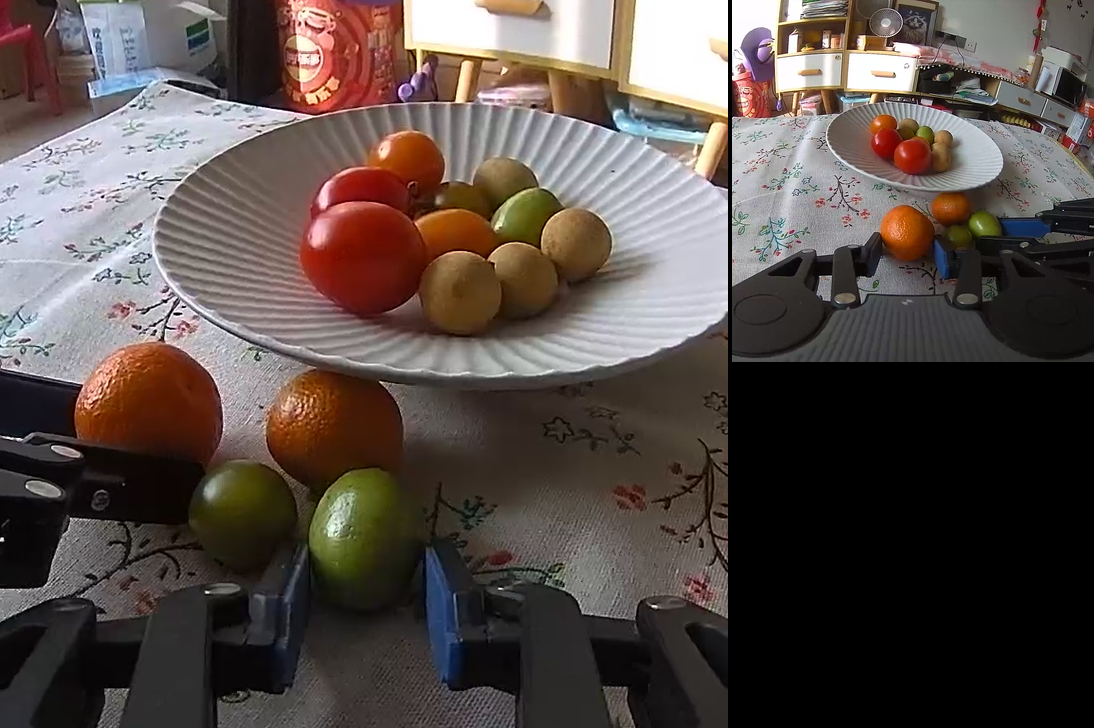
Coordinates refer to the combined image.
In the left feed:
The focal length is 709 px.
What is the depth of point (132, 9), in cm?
132.9
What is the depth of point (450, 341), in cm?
21.4
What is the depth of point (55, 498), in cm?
11.3
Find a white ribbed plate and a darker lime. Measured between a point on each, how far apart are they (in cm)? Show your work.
White ribbed plate: pixel (672, 299), depth ≈ 20.3 cm
Darker lime: pixel (241, 512), depth ≈ 16.3 cm
Gap across the image ≈ 13.7 cm
Depth gap = 20.3 - 16.3 = 4.0 cm
Straight-line distance = √(gap across the image² + depth gap²) = √(13.7² + 4.0²) = 14.3 cm
